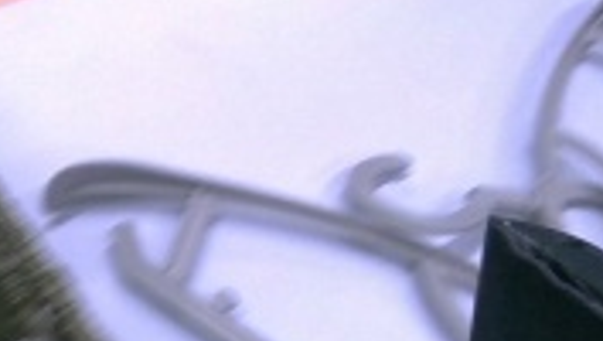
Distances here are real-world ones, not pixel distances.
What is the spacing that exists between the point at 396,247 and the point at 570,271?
0.257m

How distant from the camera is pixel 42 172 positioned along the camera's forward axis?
0.343m

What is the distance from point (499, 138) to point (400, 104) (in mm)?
53

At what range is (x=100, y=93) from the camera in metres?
0.390

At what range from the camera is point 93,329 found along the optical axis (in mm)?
157

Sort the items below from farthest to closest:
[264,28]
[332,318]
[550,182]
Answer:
[264,28]
[550,182]
[332,318]

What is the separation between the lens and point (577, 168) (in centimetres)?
41.2

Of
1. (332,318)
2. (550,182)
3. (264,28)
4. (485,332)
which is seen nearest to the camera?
(485,332)

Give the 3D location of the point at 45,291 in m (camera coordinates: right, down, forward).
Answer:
(-0.060, 0.028, 0.164)

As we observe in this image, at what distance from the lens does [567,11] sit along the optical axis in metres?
0.517

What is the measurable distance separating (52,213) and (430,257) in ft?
0.558

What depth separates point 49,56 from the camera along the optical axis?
0.404m

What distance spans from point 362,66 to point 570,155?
0.117 metres

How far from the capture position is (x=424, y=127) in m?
0.414

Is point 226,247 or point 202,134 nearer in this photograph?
point 226,247

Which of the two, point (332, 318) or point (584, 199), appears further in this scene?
point (584, 199)

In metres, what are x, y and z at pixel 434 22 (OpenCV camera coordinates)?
(0.077, -0.090, 0.487)

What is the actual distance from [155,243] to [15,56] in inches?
6.10

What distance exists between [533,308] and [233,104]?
321 mm

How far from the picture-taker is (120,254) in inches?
12.22

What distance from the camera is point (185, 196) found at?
0.339 m

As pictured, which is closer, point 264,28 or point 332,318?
point 332,318

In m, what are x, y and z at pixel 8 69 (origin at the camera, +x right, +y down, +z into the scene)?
(-0.162, -0.057, 0.391)
